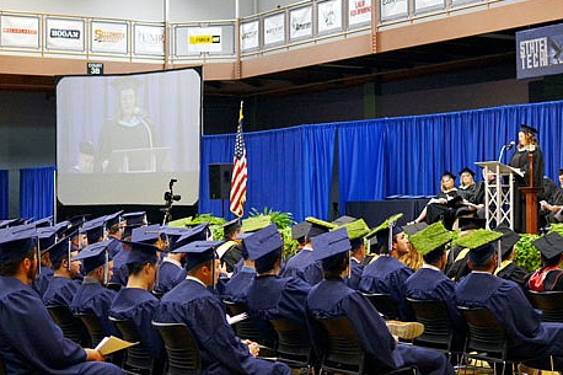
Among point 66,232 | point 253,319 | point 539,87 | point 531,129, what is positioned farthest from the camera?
point 539,87

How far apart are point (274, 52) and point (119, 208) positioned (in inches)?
228

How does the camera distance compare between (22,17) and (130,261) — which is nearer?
(130,261)

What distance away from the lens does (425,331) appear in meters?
8.08

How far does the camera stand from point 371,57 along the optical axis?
22.9 metres

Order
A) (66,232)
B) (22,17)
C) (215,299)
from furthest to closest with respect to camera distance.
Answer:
(22,17)
(66,232)
(215,299)

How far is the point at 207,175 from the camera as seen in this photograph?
26.6 metres

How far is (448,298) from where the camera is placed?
26.4 ft

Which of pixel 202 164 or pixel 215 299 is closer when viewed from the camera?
pixel 215 299

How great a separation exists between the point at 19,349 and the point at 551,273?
15.4 ft

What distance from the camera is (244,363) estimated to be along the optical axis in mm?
6612

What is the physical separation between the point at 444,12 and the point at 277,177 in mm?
6574

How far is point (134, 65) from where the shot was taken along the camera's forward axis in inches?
1018

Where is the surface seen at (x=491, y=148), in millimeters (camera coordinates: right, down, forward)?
(3948, -741, 19428)

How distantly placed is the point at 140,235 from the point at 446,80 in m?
16.4

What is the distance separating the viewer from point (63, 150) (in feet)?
72.9

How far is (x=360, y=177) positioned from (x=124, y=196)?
16.6 feet

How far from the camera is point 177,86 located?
21.3m

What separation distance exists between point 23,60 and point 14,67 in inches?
11.1

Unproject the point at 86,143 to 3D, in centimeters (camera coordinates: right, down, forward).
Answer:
(-414, -94, 2208)

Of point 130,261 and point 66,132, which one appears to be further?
point 66,132

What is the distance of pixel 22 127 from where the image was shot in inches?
1176

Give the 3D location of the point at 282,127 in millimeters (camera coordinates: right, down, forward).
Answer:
(18, -1709, 29402)
